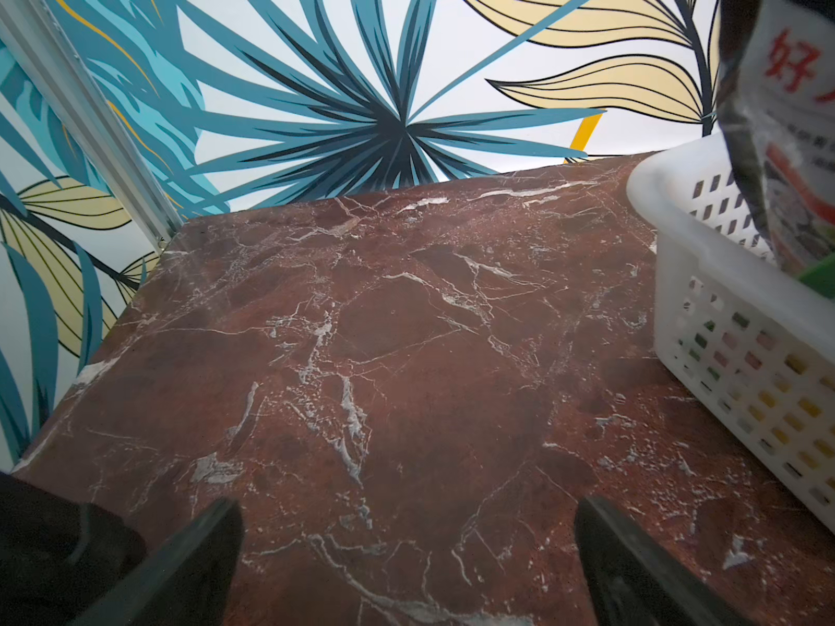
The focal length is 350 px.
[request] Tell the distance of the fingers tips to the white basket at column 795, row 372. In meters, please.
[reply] Close to 0.151 metres.
